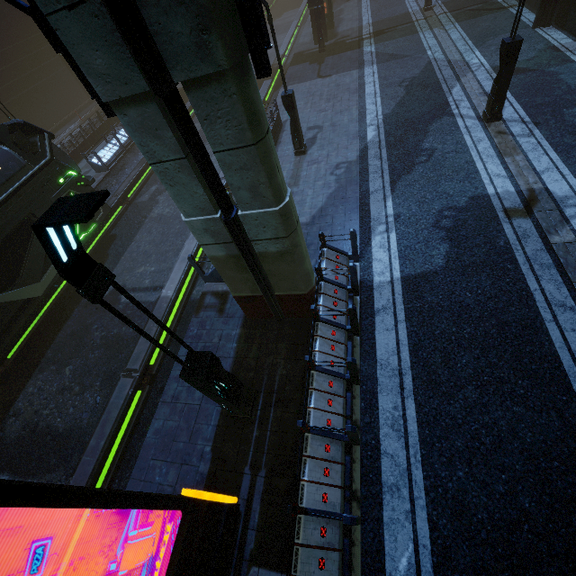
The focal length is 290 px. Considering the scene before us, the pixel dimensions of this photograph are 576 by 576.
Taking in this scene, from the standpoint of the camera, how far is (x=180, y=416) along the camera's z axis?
701 cm

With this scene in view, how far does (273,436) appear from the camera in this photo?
244 inches

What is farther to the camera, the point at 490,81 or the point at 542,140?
the point at 490,81

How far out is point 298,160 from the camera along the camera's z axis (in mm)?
12914

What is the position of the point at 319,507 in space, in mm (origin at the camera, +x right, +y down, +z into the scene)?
(535, 3671, 4824)

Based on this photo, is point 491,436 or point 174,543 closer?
point 174,543

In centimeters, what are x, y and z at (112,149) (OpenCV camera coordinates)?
(-1137, -897, 1870)

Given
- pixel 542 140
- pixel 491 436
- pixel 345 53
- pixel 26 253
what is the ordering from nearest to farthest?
pixel 491 436 < pixel 542 140 < pixel 26 253 < pixel 345 53

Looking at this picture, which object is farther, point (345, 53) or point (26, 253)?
point (345, 53)

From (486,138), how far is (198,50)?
1143cm

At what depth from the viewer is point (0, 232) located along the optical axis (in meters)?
9.88

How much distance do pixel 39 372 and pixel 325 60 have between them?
24.4m

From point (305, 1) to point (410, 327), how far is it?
1925 inches

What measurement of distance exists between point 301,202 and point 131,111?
7557mm

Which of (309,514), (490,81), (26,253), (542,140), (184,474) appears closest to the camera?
(309,514)

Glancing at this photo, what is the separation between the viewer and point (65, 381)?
999cm

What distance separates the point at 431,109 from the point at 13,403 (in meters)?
20.0

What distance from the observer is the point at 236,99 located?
145 inches

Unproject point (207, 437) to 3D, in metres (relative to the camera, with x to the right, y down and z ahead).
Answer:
(-1.83, 3.40, 6.54)

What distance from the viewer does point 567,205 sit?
26.0ft

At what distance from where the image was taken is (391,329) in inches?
276

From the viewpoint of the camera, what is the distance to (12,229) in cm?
1021

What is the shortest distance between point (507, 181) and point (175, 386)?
11573mm
